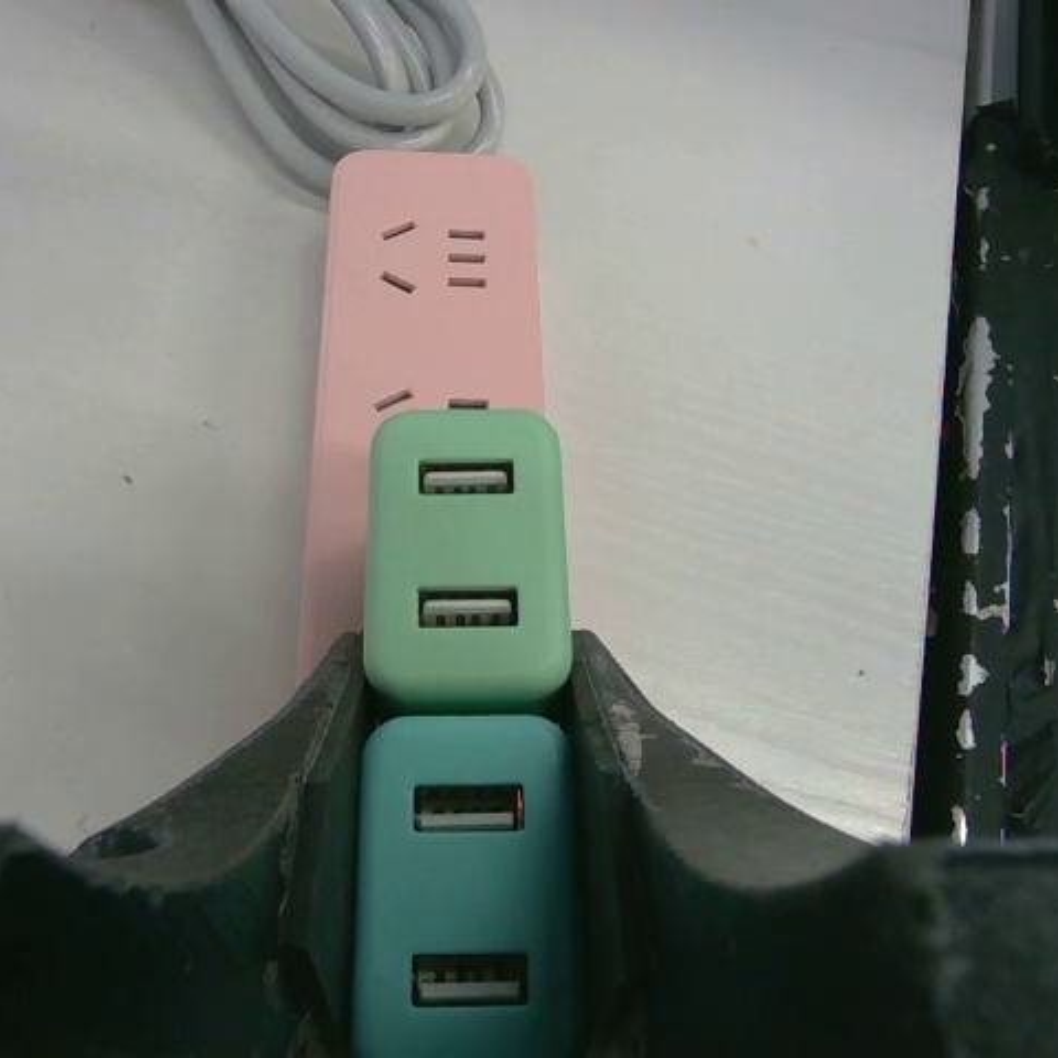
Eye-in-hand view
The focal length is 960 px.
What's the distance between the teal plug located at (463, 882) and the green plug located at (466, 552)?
Just about 3.9 cm.
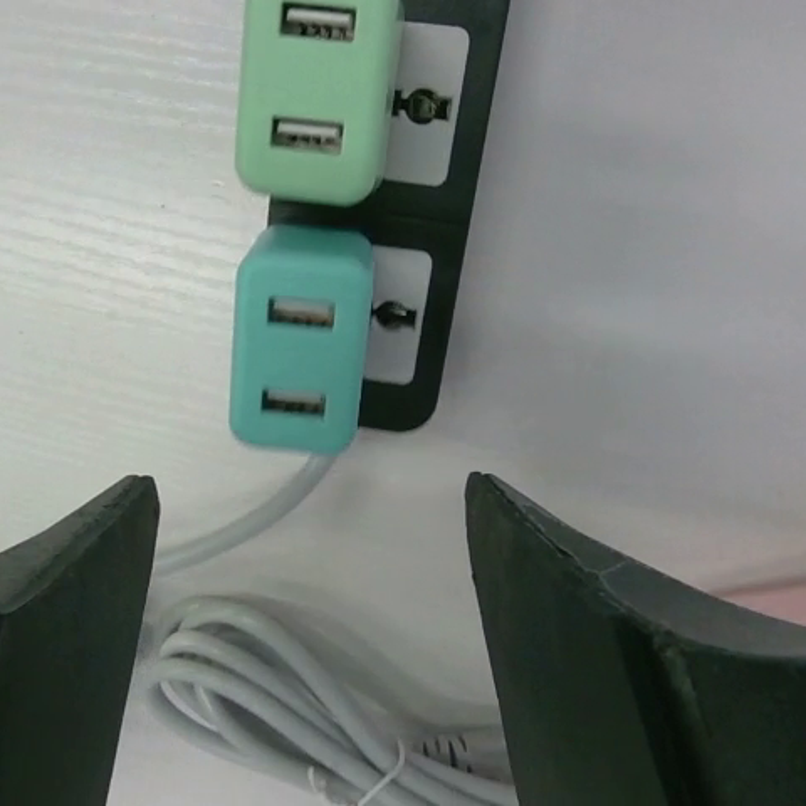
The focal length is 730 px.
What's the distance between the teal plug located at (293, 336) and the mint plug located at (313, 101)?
Just about 4.1 cm.
